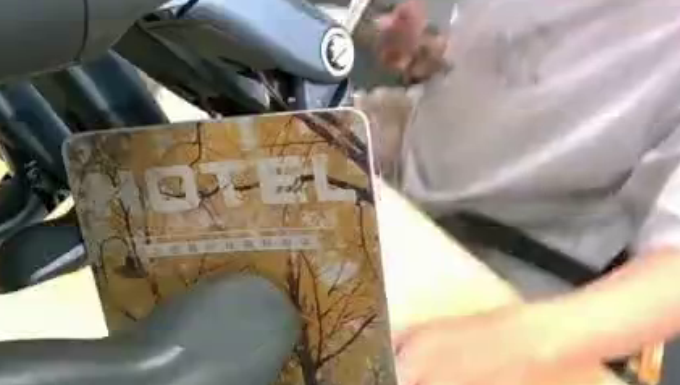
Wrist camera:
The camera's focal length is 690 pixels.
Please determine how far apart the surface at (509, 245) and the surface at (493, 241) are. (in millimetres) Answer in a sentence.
The vector from the surface at (509, 245) to the surface at (493, 241) has a length of 16 mm.
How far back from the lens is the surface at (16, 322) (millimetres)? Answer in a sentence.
The camera sees the surface at (16, 322) at a depth of 347 mm.
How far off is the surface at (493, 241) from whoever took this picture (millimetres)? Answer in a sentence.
Seen from the camera, the surface at (493, 241) lies at a depth of 701 mm.
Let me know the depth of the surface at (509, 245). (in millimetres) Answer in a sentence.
From where the picture was taken, the surface at (509, 245) is about 695 mm away.
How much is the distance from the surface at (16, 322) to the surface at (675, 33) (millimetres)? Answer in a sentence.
Taking depth into account, the surface at (16, 322) and the surface at (675, 33) are 516 mm apart.
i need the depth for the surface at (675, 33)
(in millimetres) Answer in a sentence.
In this image, the depth of the surface at (675, 33) is roughly 556 mm.
